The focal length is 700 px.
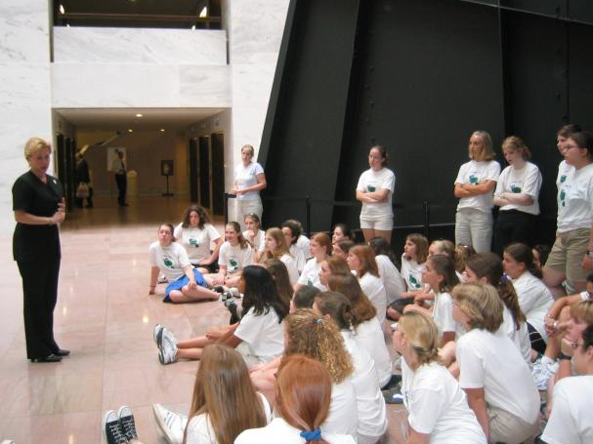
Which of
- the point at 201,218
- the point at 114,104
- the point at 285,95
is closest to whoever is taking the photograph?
the point at 201,218

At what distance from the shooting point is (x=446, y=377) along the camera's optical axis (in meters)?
3.46

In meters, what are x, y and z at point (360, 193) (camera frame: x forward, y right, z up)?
(9.12, 0.83, 0.37)

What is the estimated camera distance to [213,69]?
55.3 feet

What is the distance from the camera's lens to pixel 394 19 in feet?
32.8

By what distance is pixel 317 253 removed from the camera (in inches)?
291

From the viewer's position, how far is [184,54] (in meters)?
17.0

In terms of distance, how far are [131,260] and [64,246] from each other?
2520mm

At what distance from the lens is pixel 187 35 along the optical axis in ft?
55.5

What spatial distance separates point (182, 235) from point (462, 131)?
4.20 metres

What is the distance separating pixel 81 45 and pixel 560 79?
478 inches

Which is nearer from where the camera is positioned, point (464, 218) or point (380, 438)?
point (380, 438)

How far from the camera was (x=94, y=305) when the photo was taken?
8.59 metres

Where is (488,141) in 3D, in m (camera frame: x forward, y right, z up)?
(7.75, 2.11, 0.89)

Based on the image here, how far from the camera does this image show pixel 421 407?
3.38 meters

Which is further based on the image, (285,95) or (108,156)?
(108,156)

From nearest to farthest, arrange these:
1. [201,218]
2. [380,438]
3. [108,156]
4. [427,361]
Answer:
[427,361], [380,438], [201,218], [108,156]

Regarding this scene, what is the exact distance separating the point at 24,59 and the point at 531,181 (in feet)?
41.4

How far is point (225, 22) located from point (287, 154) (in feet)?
23.1

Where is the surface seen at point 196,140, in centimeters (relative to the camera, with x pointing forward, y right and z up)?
(2457, -349, 288)

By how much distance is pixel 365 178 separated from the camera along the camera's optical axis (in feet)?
30.1

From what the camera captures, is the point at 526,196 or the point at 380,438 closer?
the point at 380,438

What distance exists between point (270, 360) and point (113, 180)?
89.4 feet
